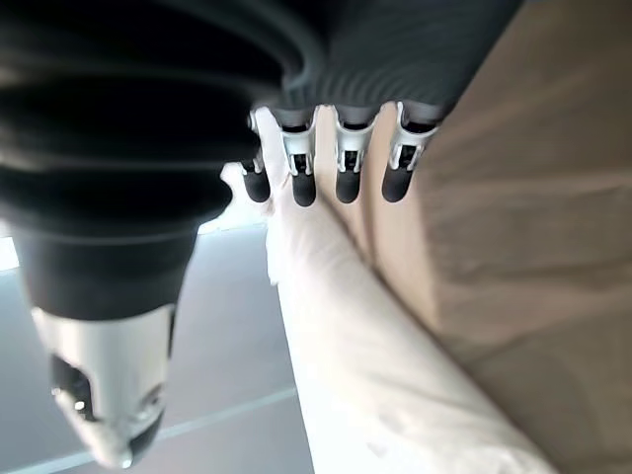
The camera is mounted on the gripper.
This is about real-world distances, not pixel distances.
How far is the point at (588,437) to the point at (396,153)?
The distance of the point at (588,437) from the point at (396,153) is about 33.1 cm.

How far away does the point at (496,73) sit from the point where this was shot?
The camera sees the point at (496,73) at a depth of 29.8 cm.

Estimate the distance between the camera and the point at (588,437).
The camera sees the point at (588,437) at a depth of 27.6 cm.

